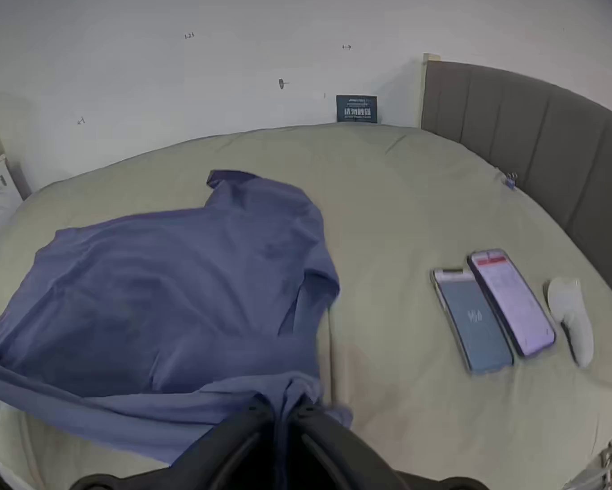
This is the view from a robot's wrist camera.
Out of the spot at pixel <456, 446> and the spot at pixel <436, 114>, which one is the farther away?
the spot at pixel <436, 114>

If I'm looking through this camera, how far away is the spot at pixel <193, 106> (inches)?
36 in

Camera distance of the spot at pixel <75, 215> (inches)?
20 in

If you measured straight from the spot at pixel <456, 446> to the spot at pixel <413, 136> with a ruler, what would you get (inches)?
33 in

